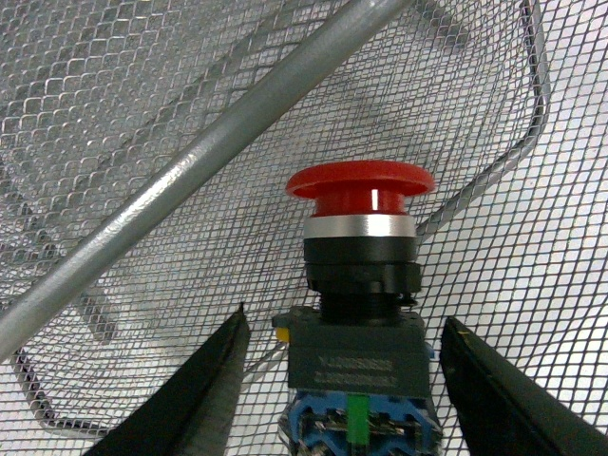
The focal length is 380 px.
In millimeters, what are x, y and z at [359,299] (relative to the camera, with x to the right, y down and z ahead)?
(13, 16, 92)

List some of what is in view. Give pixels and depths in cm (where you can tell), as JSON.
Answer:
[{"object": "button", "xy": [361, 191], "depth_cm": 9.4}, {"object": "silver wire rack", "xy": [237, 142]}]

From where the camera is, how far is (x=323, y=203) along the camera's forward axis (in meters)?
0.099

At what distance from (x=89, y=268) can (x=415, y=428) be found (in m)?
0.092

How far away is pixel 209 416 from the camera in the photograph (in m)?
0.075

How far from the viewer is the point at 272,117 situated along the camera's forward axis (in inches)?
3.84

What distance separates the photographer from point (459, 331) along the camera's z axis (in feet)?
0.305

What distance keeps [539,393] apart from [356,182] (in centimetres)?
5.7

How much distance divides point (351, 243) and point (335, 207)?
10 mm

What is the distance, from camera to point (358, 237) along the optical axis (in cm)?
9.1

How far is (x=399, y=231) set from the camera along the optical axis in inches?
3.61

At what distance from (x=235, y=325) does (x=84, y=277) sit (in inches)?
1.82

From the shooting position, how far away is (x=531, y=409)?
6.8 cm

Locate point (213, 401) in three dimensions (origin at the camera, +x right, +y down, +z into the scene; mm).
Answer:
(-18, 34, 76)

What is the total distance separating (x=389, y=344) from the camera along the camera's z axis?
3.38 inches
